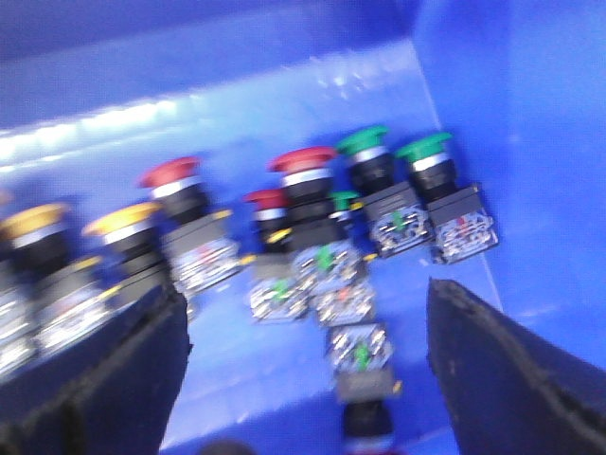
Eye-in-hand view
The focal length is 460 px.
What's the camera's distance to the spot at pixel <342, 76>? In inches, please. 12.7 inches
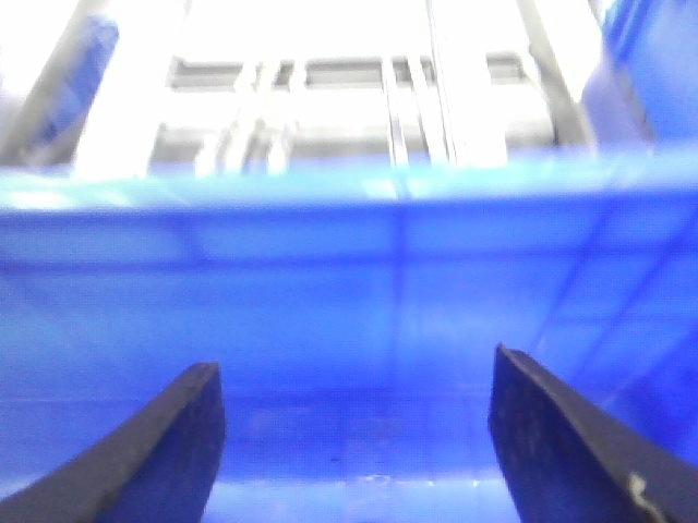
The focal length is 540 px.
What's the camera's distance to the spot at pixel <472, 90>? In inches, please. 18.4 inches
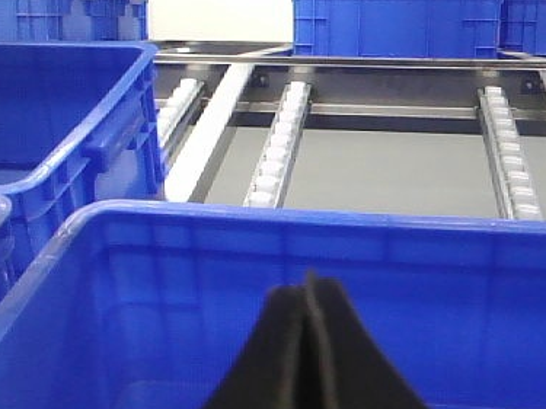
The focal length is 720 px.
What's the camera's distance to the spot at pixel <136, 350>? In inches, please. 22.2 inches
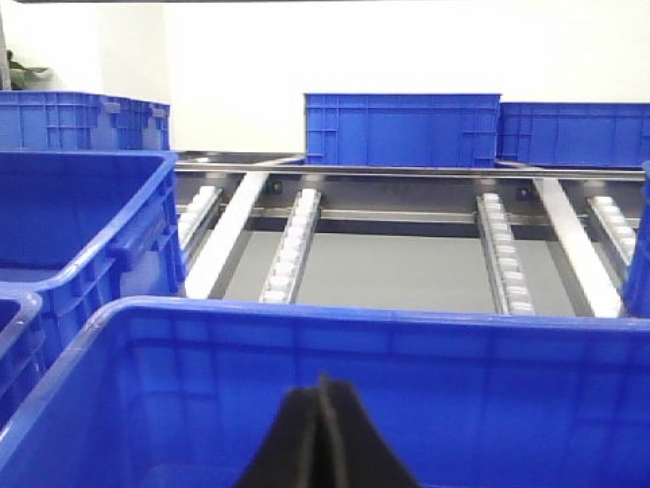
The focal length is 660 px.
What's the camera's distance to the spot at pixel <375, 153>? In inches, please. 58.9 inches
